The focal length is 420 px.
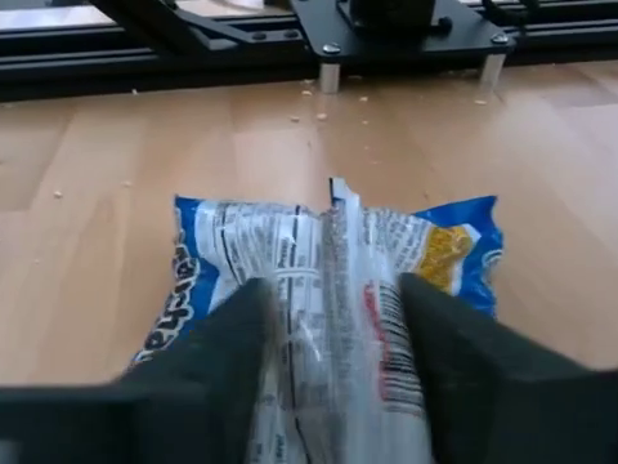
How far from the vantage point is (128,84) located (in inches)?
10.49

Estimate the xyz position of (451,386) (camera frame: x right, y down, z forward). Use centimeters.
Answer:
(2.6, 2.9, 7.9)

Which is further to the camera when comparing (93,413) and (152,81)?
(152,81)

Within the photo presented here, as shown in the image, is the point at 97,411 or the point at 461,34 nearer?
the point at 97,411

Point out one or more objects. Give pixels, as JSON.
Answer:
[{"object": "packet", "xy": [325, 239]}]

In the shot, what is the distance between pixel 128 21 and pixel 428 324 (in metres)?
0.256

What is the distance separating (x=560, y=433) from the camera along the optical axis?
0.053 meters

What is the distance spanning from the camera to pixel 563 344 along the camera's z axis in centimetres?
15.6

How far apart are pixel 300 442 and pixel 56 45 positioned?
30.5cm

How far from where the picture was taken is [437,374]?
0.277 ft

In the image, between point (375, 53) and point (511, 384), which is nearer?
point (511, 384)

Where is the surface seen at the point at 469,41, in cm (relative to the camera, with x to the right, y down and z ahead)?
(10.3, -12.3, 27.4)

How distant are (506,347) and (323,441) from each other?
0.040m

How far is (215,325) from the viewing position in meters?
0.077

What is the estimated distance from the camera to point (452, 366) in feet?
0.257

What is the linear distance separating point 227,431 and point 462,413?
0.042 metres

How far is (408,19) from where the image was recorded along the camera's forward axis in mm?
276

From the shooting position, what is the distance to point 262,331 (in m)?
0.093
